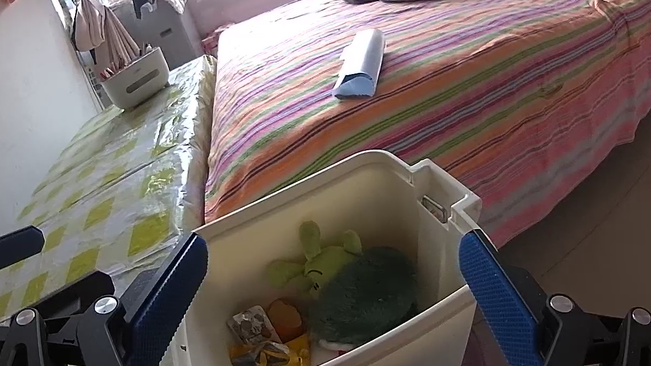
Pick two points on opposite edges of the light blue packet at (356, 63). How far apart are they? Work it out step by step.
Physical size ≈ 4.9 cm
Endpoints: (342, 60), (380, 69)
Size in the image = √((380 − 342)² + (69 − 60)²) = 39 px
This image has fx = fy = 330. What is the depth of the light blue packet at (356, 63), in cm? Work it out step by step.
Distance from the camera = focal length × physical size / size in the image = 330 × 4.9 / 39 = 41.5 cm
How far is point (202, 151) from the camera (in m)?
0.493
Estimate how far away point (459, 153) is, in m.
0.417
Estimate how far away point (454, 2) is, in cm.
66.4
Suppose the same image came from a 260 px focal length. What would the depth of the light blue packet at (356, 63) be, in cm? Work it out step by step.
Distance from the camera = focal length × physical size / size in the image = 260 × 4.9 / 39 = 32.7 cm
